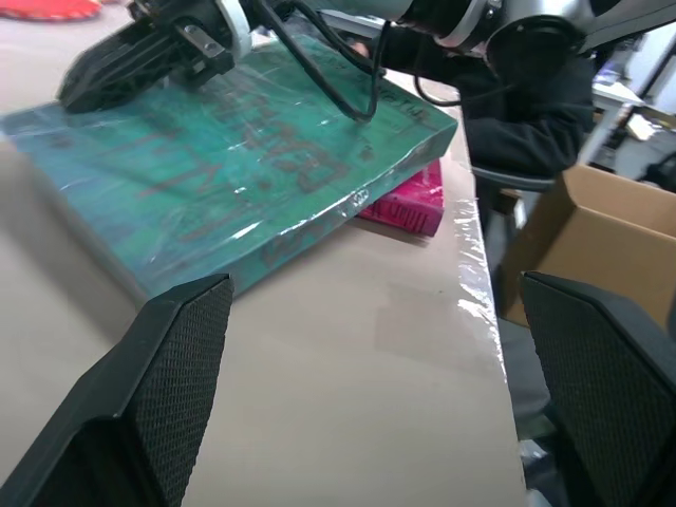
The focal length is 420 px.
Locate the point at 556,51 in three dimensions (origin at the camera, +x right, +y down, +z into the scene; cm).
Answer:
(15.6, -14.7, 29.5)

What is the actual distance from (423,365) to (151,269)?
133 millimetres

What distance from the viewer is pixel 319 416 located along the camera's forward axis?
0.551ft

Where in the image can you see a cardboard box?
(602,243)

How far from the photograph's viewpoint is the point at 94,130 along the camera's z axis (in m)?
0.234

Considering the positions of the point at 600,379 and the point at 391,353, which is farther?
the point at 391,353

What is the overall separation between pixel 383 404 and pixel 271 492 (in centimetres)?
6.1

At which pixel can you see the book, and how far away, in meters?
(233, 158), 0.239 meters

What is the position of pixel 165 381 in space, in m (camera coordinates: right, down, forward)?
(-0.027, 0.020, 0.065)

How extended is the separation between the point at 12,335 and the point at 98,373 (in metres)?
0.142

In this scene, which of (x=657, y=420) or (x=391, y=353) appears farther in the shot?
(x=391, y=353)

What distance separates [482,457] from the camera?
0.170 m

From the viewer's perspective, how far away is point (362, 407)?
177 millimetres

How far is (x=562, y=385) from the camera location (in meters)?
0.082

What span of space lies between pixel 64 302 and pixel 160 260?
4.8 centimetres

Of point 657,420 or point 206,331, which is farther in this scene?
point 206,331

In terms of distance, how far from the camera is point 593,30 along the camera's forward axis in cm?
29.0

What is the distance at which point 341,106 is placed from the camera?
27.1cm

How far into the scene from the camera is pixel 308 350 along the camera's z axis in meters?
0.195
